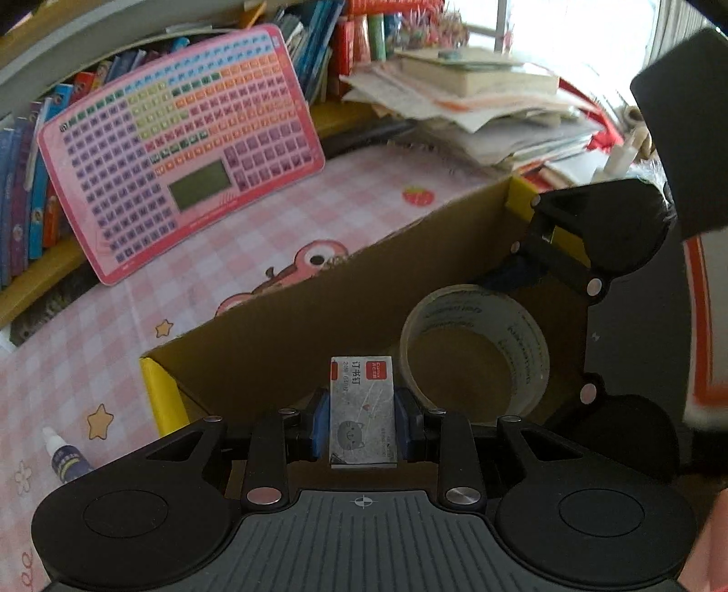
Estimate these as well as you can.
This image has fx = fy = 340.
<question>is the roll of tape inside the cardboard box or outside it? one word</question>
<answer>Inside</answer>
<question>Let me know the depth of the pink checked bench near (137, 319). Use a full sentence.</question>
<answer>The distance from the camera to the pink checked bench near (137, 319) is 29.2 centimeters.</answer>
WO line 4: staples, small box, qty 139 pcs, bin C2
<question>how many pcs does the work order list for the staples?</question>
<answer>139 pcs</answer>
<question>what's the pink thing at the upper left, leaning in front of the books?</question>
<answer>It's a pink board covered in rows of small coloured keys, with a grey screen-like panel.</answer>
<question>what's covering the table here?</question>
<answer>a pink and white checked tablecloth</answer>
